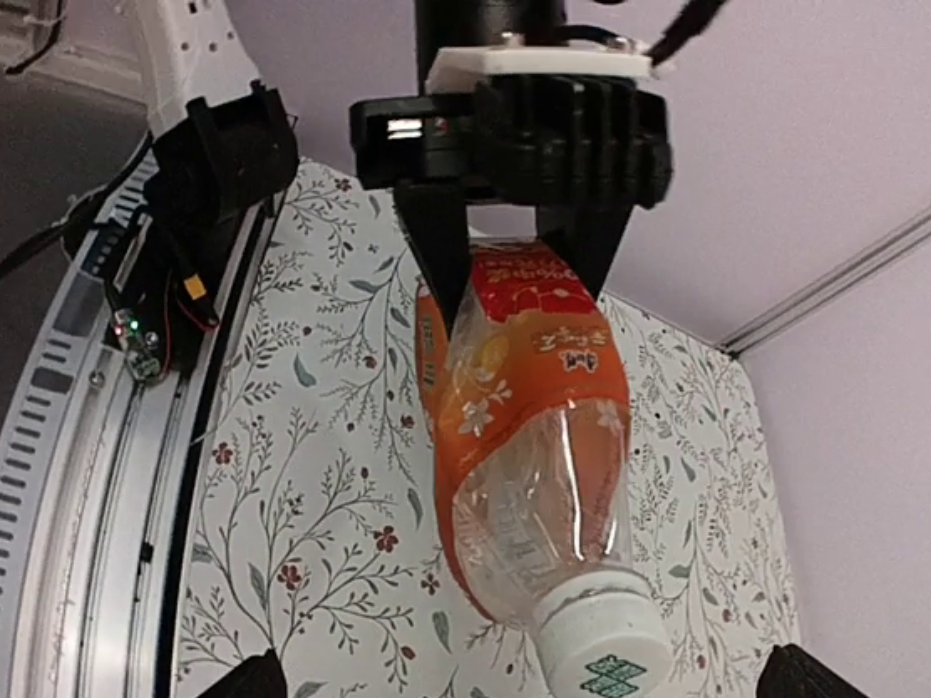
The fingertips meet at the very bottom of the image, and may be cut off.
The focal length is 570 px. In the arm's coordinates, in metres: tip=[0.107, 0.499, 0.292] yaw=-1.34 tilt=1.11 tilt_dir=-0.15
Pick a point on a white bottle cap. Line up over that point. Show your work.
White bottle cap: pixel (603, 645)
Going straight down, the gripper lands at: (239, 685)
Gap right in the image ~ 0.020 m
Gap up in the image ~ 0.009 m
Image right, in the arm's axes = (cos(yaw), sin(yaw)) = (cos(-1.34), sin(-1.34)) = (0.229, -0.973)
Image up, in the arm's axes = (-sin(yaw), cos(yaw)) = (0.973, 0.229)
Move = gap right * image right + gap up * image up = 0.020 * (0.229, -0.973) + 0.009 * (0.973, 0.229) = (0.013, -0.017) m
Target = tip + move = (0.107, 0.499) + (0.013, -0.017) = (0.120, 0.482) m
Distance to move = sqrt(0.013**2 + (-0.017)**2) = 0.021 m
Lined up to begin with (within 0.02 m)? 0.021 >= 0.02, so no
